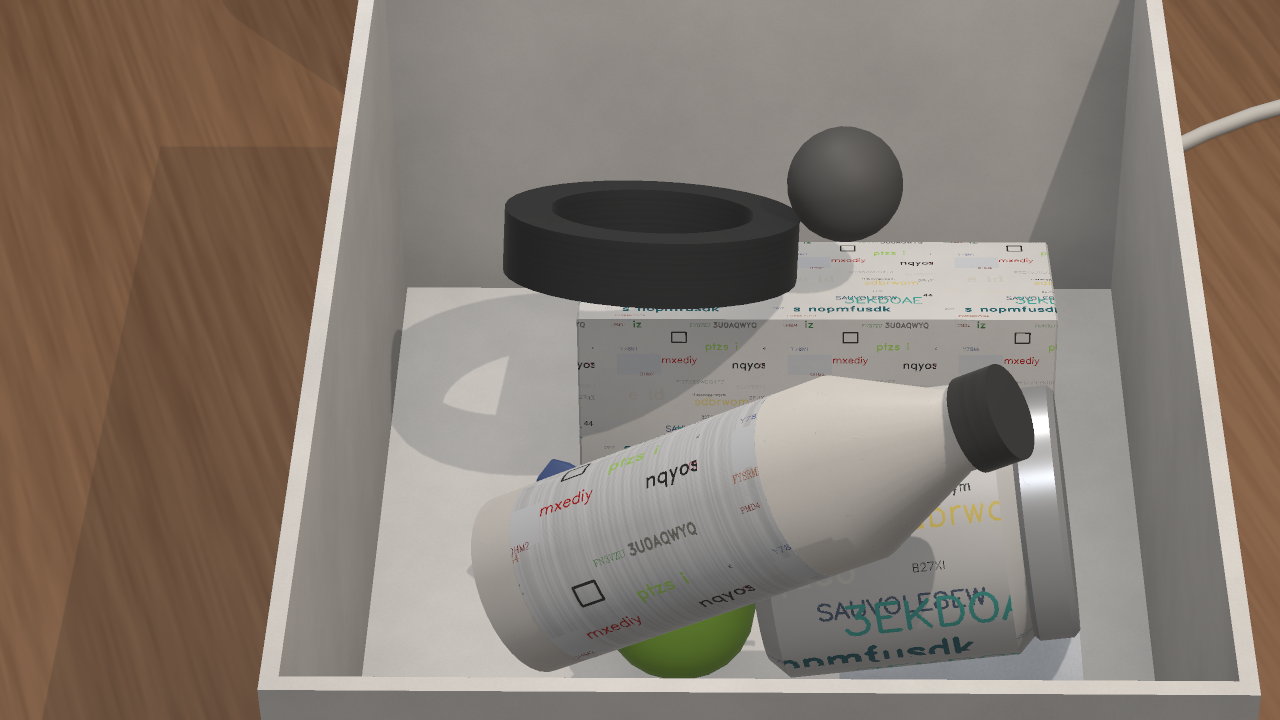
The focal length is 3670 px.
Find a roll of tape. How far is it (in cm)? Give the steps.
Location: (650, 263)
Opposite edges: (504, 239), (797, 250)
Apparent size = sqrt((797 - 504)**2 + (250 - 239)**2) = 293 px
True size ~ 10.8 cm
Distance from the camera = focal length * true size / apparent size = 3670 * 10.8 / 293 = 135.3 cm
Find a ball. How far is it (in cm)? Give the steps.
Location: (845, 184)
Opposite edges: (787, 184), (902, 184)
Apparent size = 902 - 787 = 115 px
True size ~ 4.2 cm
Distance from the camera = focal length * true size / apparent size = 3670 * 4.2 / 115 = 134.0 cm
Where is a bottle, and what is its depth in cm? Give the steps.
Location: (733, 509)
Opposite edges: (482, 602), (1026, 404)
Apparent size = sqrt((1026 - 482)**2 + (602 - 404)**2) = 579 px
True size ~ 18.2 cm
Distance from the camera = focal length * true size / apparent size = 3670 * 18.2 / 579 = 115.4 cm
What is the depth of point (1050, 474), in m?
1.159
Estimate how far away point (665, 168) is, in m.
1.468
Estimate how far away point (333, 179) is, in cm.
129.4
